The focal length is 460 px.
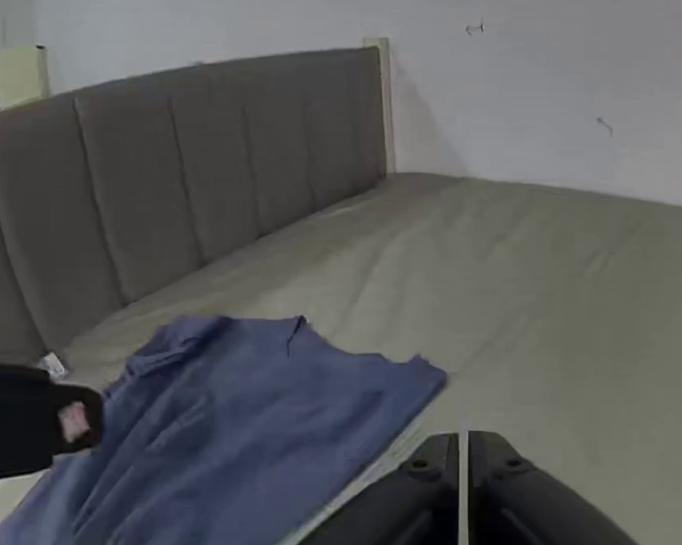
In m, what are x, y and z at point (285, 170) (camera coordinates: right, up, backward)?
(-0.121, 0.210, -0.940)

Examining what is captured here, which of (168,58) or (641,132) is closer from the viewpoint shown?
(641,132)

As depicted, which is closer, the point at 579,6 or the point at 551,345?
the point at 551,345

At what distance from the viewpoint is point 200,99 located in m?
0.753

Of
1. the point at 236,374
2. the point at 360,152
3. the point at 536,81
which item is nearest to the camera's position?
the point at 236,374

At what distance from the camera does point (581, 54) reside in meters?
0.829

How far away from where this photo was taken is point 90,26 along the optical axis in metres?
2.295

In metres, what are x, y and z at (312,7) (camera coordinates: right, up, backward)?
(-0.125, 0.797, -1.249)

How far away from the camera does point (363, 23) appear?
116.0 cm

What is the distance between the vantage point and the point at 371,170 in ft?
3.829

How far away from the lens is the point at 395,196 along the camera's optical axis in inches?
41.46

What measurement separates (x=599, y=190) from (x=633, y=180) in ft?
0.302

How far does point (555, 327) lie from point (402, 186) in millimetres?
681

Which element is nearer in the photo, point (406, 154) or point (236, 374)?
point (236, 374)

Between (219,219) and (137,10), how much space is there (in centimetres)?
175.9

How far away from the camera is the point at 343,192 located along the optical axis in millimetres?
1098

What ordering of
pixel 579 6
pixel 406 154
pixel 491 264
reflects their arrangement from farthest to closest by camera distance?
1. pixel 406 154
2. pixel 579 6
3. pixel 491 264

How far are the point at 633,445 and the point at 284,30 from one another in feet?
4.813

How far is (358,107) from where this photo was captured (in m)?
1.081

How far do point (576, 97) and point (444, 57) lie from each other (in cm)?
35.6

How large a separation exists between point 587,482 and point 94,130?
2.495 feet

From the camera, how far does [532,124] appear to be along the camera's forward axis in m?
0.977

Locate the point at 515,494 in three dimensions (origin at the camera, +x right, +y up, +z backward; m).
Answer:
(0.031, -0.043, -0.075)
